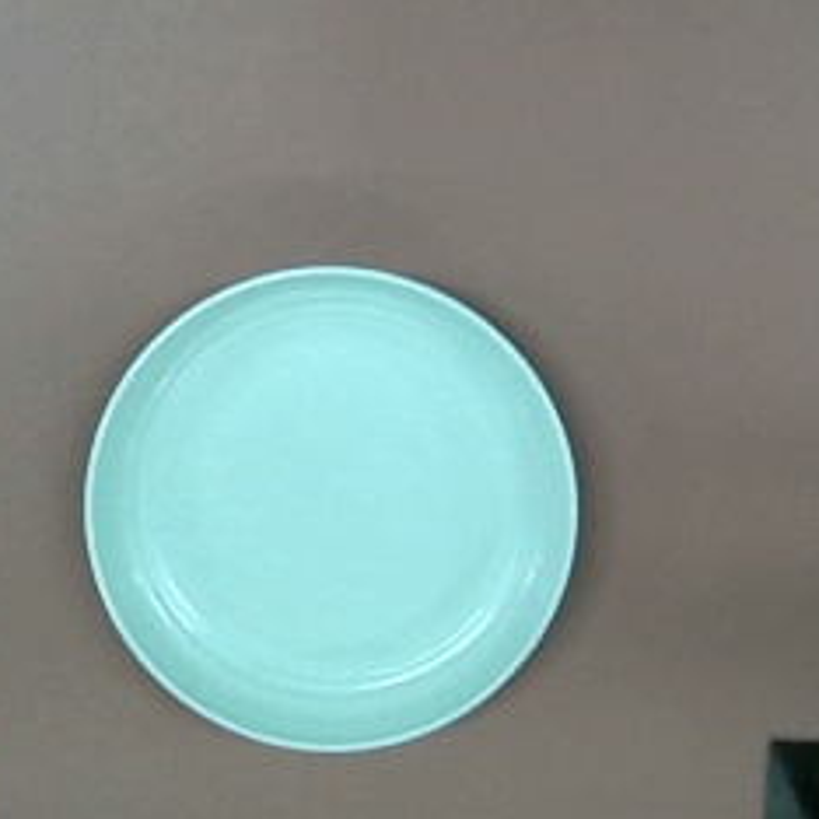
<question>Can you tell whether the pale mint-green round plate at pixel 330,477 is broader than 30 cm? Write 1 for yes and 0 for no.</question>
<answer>0</answer>
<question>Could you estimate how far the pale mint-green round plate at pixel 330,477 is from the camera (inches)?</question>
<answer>roughly 22.3 in</answer>
